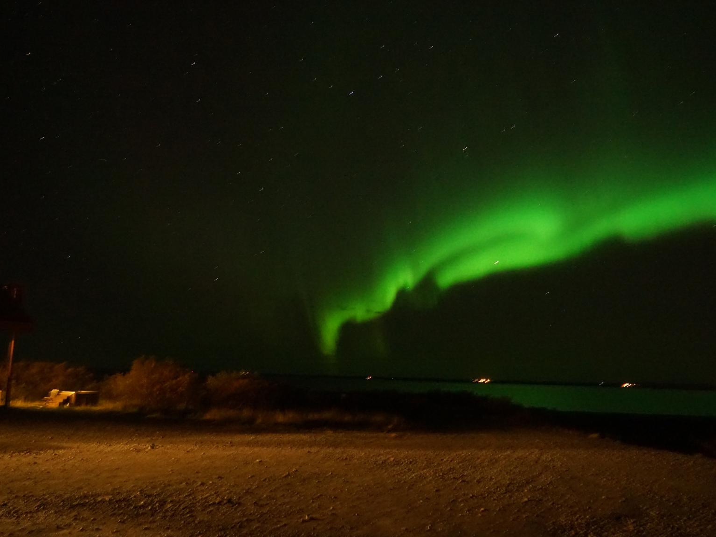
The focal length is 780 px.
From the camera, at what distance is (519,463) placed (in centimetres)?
1193

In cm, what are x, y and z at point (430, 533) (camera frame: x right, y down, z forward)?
(70, 257, 760)

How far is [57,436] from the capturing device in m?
15.5

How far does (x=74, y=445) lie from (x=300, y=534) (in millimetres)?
7950

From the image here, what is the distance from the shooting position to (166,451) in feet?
42.3

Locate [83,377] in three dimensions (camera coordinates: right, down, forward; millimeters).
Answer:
(-12601, 4994, 35502)

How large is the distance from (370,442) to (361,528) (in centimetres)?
886

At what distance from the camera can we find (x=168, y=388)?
1185 inches

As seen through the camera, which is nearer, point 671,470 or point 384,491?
point 384,491

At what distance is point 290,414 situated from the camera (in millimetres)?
25712

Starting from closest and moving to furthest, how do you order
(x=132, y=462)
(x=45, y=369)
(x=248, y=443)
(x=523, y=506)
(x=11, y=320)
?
(x=523, y=506)
(x=132, y=462)
(x=248, y=443)
(x=11, y=320)
(x=45, y=369)

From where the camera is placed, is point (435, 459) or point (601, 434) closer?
point (435, 459)

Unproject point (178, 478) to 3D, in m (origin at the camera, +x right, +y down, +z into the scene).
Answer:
(-2.30, 2.68, 9.92)

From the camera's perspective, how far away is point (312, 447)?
1435cm

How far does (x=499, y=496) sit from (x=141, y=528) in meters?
4.22

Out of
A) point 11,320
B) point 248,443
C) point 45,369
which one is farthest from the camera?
point 45,369

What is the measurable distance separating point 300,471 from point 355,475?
761 millimetres

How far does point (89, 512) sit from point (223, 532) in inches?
62.3

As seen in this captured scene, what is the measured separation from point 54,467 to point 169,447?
3.27 m

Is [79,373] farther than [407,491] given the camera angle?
Yes

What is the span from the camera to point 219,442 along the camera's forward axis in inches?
615

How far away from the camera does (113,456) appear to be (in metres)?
12.0

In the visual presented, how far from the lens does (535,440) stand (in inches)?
715
